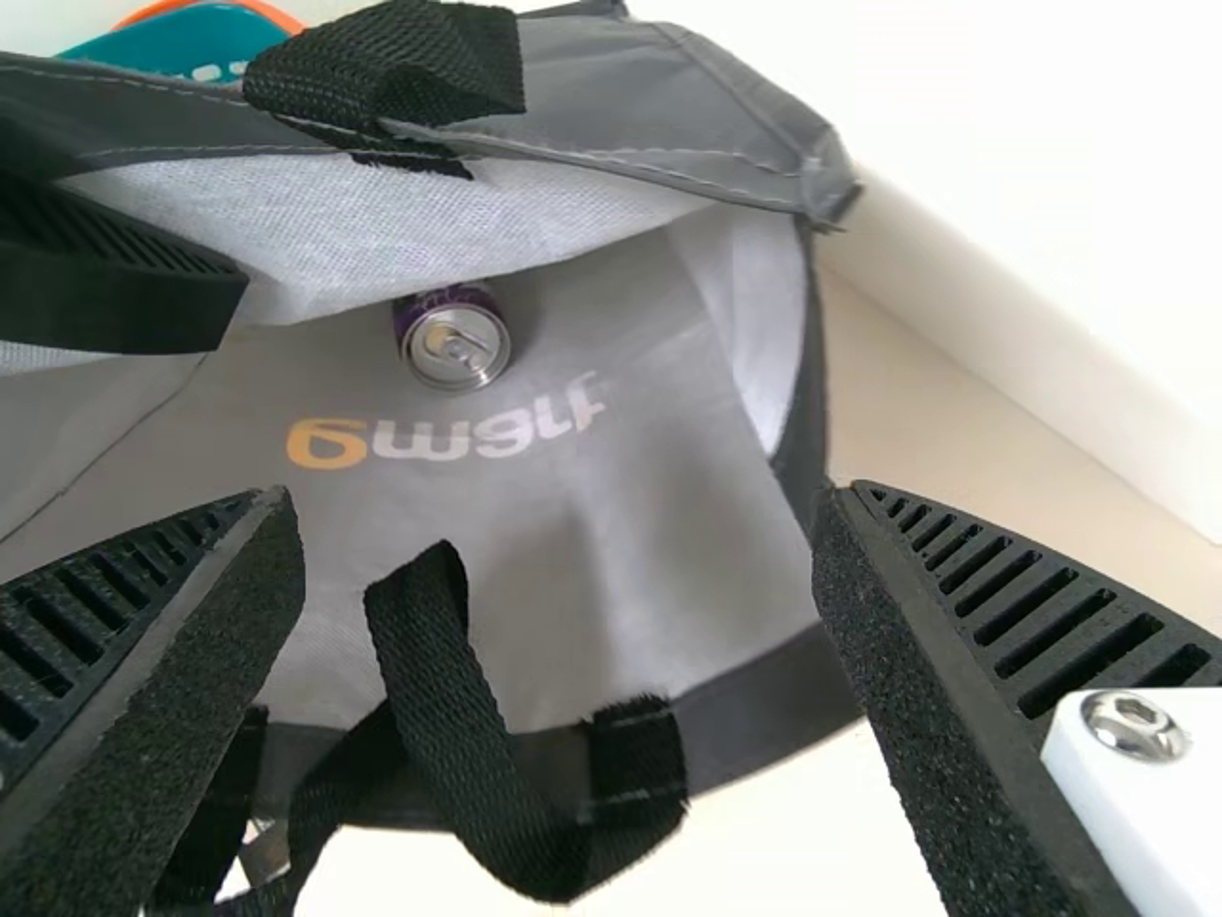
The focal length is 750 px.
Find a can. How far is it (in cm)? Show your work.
Pixel: (455, 342)
Edge pixels: (400, 352), (506, 327)
Apparent size = √((506 − 400)² + (352 − 327)²) = 109 px
Physical size ≈ 5.5 cm
Depth = focal length × physical size ÷ apparent size = 750 × 5.5 ÷ 109 = 37.8 cm
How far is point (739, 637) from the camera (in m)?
0.223
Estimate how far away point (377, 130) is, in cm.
13.9
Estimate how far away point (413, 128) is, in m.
0.143
